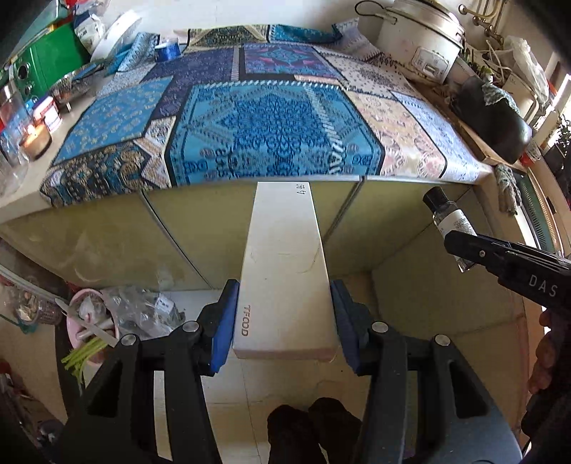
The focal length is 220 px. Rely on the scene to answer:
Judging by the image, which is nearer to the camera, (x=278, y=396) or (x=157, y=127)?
(x=157, y=127)

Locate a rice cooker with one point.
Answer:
[418,36]

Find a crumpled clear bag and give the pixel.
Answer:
(143, 311)

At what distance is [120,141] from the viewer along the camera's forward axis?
204 millimetres

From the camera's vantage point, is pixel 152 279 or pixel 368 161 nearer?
pixel 368 161

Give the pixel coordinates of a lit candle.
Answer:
(34,139)

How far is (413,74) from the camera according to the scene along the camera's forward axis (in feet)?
1.324

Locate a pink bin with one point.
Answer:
(77, 330)

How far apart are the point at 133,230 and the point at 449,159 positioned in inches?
22.41

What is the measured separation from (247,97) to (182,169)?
0.142 metres

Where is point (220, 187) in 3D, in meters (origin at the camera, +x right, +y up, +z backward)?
(-0.088, 0.057, -0.281)

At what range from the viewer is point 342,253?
0.631m

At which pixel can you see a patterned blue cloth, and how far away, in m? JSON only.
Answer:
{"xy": [250, 118], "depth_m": 0.239}

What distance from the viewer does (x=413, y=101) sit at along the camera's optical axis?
0.363 m

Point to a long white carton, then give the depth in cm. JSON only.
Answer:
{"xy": [282, 257], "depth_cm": 12.8}

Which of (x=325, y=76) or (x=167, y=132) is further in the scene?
(x=325, y=76)

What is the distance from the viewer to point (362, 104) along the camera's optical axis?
29.8 centimetres

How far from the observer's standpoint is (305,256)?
0.130 metres

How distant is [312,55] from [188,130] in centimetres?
40.9

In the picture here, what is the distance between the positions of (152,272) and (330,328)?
63.3cm

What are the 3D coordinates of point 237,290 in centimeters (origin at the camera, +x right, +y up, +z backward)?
(-2.6, -3.1, -10.9)

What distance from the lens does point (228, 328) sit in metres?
0.087

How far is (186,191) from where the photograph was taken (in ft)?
0.901
